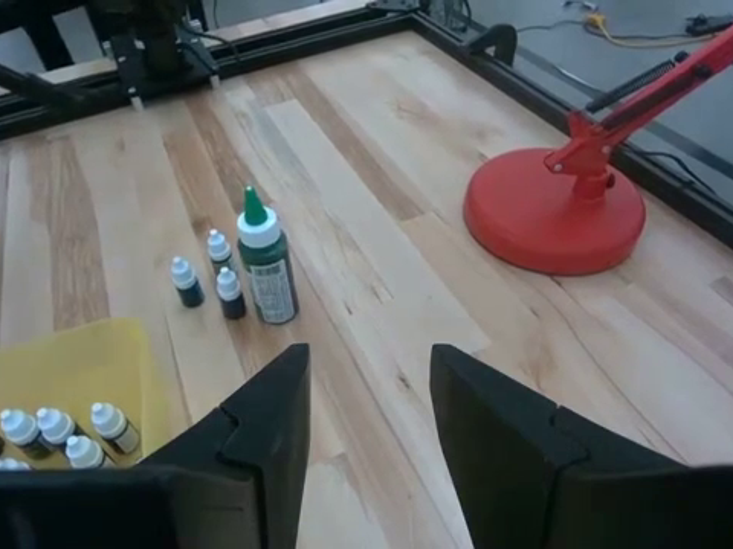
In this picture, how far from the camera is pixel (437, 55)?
69.2 cm
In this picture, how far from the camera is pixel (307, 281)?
41.9 cm
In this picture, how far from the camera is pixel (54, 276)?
42.7 cm
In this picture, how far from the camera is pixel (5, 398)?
31.0 cm
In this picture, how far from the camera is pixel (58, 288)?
41.8 cm
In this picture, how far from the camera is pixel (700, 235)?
44.4 cm
